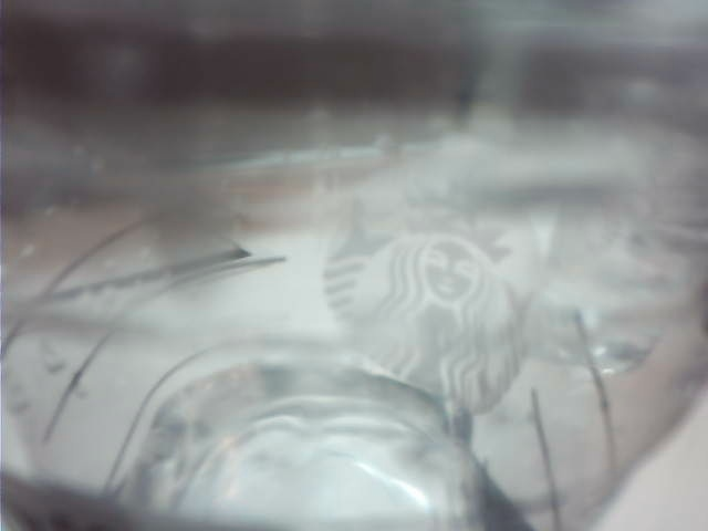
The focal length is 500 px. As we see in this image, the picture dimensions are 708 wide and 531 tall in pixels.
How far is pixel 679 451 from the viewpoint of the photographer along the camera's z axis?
21.5cm

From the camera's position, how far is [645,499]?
192 mm

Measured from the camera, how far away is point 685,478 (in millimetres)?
203
